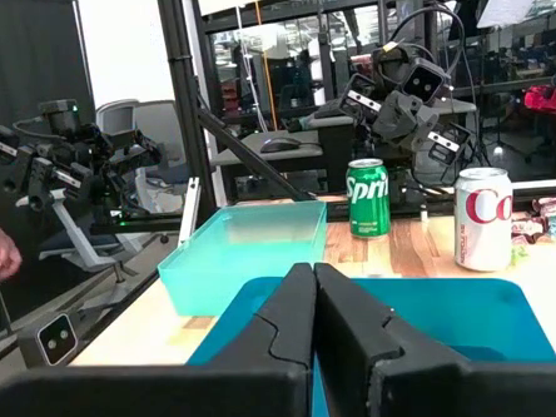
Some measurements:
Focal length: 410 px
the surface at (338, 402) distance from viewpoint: 0.08m
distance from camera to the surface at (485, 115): 3.44m
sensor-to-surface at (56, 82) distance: 2.31m
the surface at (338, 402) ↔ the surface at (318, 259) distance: 0.49m
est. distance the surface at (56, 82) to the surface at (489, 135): 3.30m
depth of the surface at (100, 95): 2.71m
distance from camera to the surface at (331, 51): 3.31m
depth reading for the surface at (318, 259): 0.56m
